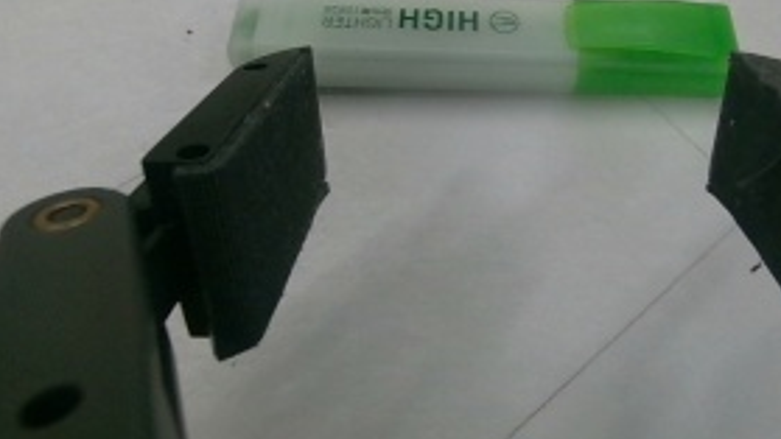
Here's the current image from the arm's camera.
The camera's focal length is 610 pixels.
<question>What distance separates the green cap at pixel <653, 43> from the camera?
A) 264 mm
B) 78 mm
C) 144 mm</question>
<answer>C)</answer>
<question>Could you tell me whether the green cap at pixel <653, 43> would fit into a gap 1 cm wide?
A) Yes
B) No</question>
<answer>B)</answer>
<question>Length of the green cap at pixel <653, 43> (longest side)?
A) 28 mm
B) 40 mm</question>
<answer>B)</answer>
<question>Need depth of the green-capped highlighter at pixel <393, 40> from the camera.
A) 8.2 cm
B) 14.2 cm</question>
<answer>B)</answer>
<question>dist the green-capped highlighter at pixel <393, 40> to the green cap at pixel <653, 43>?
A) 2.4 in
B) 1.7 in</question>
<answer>A)</answer>
